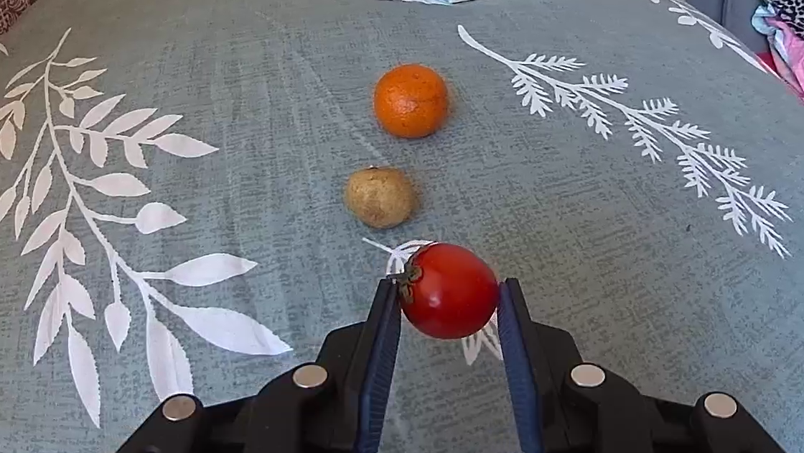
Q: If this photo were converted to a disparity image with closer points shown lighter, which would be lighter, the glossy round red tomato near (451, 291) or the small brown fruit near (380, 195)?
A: the glossy round red tomato
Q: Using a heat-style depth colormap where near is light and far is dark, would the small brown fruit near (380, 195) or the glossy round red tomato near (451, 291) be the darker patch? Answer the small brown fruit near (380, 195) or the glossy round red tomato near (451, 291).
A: the small brown fruit
